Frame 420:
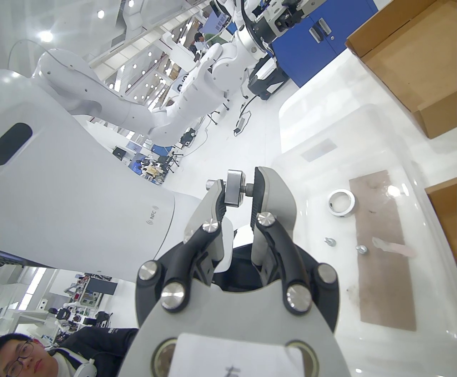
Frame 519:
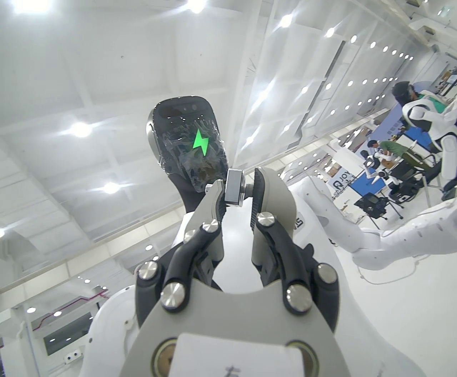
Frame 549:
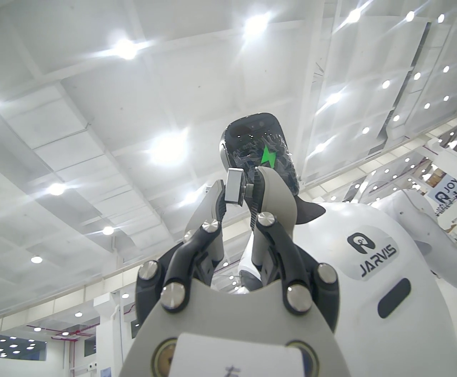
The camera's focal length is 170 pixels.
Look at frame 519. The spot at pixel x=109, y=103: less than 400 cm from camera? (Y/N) Y
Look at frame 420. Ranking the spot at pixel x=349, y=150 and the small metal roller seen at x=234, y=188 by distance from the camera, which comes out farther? the spot at pixel x=349, y=150
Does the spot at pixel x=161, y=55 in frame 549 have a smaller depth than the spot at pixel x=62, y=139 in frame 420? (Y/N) N
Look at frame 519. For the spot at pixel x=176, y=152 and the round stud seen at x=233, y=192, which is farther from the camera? the spot at pixel x=176, y=152
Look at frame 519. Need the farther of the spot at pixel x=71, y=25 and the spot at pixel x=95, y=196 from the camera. the spot at pixel x=95, y=196
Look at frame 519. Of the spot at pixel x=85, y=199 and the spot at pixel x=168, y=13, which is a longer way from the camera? the spot at pixel x=85, y=199
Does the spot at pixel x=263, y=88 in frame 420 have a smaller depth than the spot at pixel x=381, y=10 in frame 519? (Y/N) Y
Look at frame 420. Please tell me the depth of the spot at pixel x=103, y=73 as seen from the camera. 417.8 cm
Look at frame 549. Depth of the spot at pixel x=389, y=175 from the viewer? 499.3 cm
